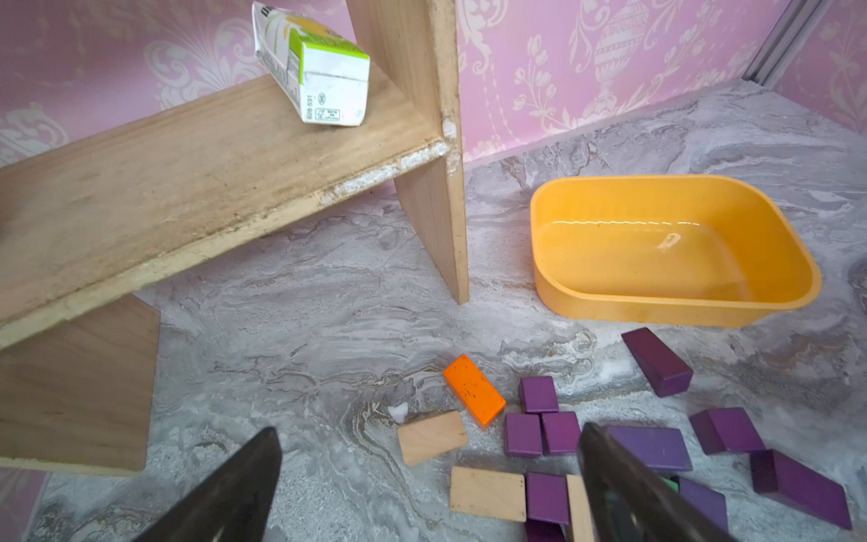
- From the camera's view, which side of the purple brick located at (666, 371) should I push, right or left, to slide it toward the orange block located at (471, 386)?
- Right
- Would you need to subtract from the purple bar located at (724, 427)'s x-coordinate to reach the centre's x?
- Yes
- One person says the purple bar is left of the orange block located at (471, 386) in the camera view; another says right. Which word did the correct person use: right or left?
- Right
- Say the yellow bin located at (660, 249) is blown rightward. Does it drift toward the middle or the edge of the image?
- The edge
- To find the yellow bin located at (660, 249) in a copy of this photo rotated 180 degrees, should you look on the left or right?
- Left
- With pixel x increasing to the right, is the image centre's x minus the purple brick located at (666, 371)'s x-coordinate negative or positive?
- Negative
